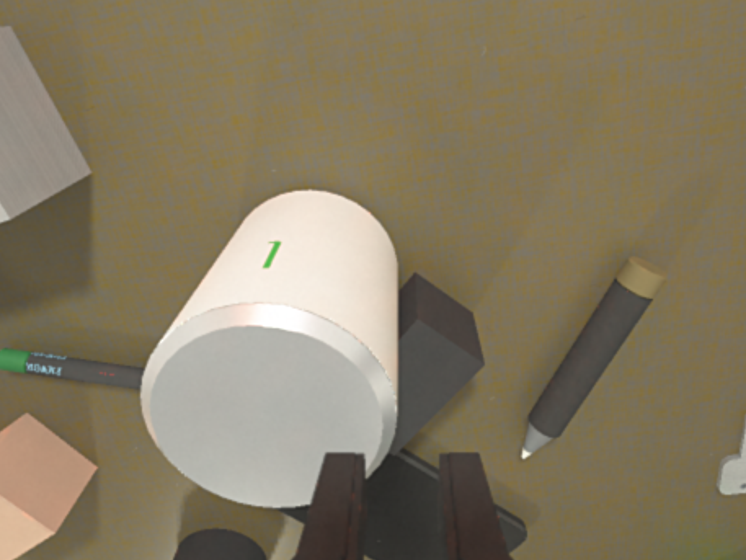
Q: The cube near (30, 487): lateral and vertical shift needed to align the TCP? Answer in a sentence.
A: Jog 17.9 cm left and 12.8 cm down.
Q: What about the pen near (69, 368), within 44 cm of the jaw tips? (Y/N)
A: Y
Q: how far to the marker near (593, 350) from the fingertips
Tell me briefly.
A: About 17.8 cm.
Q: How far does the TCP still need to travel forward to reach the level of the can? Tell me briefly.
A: 4.9 cm along the approach axis.
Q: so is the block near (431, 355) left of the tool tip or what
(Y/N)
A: N
